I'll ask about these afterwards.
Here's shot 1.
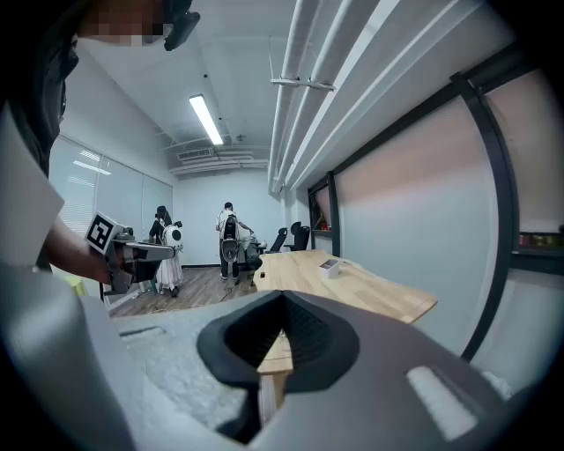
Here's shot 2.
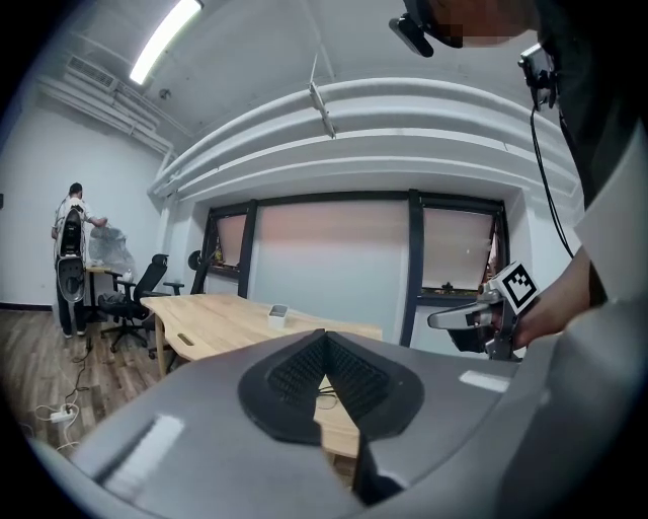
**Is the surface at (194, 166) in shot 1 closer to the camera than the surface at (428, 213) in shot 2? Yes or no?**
no

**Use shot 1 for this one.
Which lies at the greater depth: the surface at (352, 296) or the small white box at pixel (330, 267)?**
the small white box at pixel (330, 267)

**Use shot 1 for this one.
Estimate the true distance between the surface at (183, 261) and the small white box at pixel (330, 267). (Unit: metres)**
~4.1 metres

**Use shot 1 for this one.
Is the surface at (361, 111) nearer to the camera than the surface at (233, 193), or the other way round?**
the surface at (361, 111)

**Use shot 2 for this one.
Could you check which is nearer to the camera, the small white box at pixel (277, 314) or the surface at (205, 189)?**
the small white box at pixel (277, 314)

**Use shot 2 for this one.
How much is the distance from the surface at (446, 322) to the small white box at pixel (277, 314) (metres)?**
~0.8 metres

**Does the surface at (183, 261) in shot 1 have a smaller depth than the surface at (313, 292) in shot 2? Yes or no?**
no

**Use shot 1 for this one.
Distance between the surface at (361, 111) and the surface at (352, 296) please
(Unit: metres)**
~1.2 metres

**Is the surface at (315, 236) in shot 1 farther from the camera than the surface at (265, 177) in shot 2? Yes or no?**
yes

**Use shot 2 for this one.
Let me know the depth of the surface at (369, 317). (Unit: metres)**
~1.3 metres

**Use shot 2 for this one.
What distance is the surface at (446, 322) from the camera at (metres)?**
~0.2 metres

